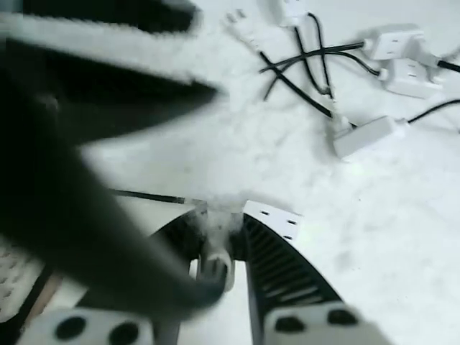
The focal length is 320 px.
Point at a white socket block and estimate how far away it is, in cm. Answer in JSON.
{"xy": [407, 77], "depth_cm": 30.7}
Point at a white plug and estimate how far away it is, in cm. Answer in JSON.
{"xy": [290, 12], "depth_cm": 32.4}
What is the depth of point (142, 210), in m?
0.258
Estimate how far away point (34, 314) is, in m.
0.223
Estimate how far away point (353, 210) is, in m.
0.274
